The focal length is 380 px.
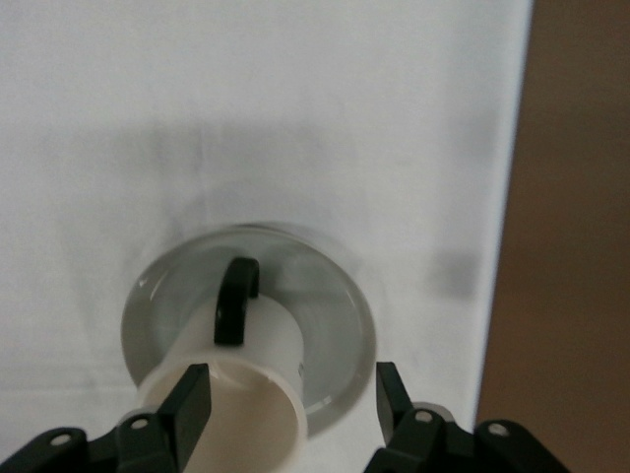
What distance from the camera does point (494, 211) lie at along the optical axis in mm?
255

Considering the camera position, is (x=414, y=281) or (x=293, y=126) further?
(x=414, y=281)

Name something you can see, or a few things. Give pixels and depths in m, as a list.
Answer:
- gray plate (334,306): 0.271 m
- mug (267,339): 0.232 m

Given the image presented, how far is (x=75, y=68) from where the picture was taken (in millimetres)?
230

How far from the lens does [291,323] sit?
26.9cm

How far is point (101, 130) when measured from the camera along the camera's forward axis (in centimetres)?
24.1

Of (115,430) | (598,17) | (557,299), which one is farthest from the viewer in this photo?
(557,299)

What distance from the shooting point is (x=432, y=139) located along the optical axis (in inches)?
9.49

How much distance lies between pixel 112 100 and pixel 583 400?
0.410 m

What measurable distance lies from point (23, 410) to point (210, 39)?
12.81 inches

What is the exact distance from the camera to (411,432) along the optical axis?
10.4 cm

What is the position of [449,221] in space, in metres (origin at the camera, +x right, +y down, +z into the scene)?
(0.089, -0.011, 0.257)

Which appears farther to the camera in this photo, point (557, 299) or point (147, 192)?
point (557, 299)

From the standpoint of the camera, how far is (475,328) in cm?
28.2

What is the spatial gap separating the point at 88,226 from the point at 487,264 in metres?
0.279

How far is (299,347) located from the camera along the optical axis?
10.40 inches

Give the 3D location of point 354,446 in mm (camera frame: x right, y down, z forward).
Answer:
(31, 175, 318)

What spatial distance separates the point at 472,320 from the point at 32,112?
32.9 centimetres
